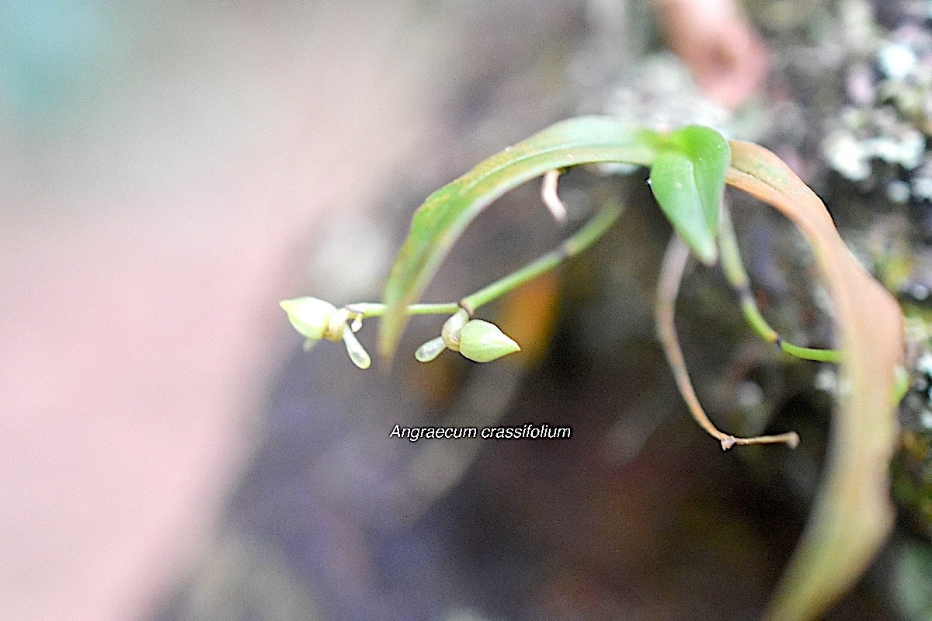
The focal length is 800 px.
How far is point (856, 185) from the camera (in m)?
0.093
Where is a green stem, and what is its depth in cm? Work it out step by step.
Pixel: (509, 279)
Endpoints: (355, 317), (620, 214)
Size in the image = sqrt((620 - 355)^2 + (317 - 214)^2) = 284 px
Physical size ≈ 3.2 cm
Depth = focal length * physical size / size in the image = 800 * 3.2 / 284 = 9.0 cm
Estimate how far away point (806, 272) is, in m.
0.094
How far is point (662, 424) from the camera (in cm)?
11.3
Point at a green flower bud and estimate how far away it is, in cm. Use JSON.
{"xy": [485, 341], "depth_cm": 6.9}
